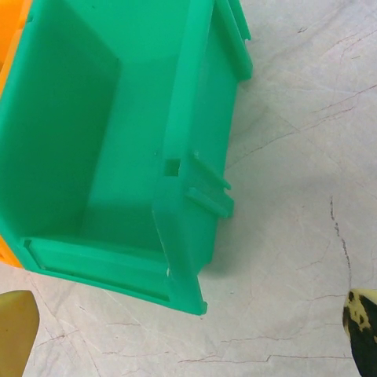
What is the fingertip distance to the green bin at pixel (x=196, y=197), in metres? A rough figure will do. 0.04 metres.
